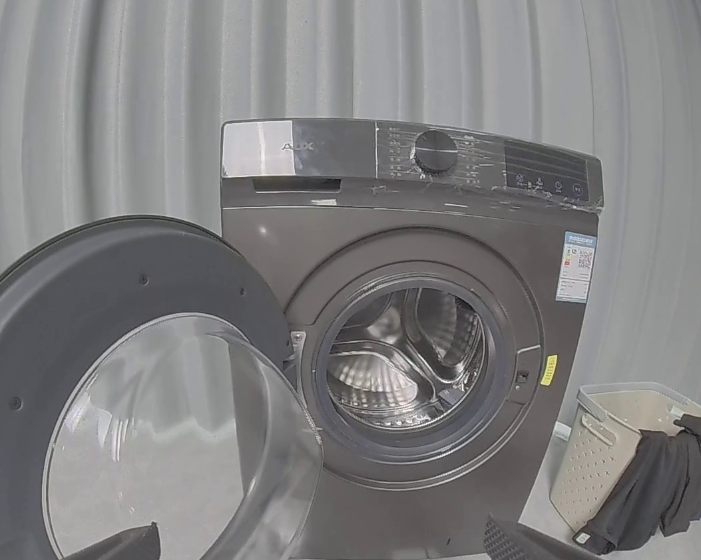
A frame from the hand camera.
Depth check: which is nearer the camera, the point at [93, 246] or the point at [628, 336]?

point at [93, 246]

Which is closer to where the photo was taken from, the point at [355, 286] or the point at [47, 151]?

point at [355, 286]

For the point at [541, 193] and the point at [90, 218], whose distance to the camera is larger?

point at [90, 218]

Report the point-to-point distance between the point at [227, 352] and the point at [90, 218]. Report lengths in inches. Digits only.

36.8

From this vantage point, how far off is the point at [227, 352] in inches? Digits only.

13.6

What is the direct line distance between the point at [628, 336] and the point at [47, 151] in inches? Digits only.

84.9

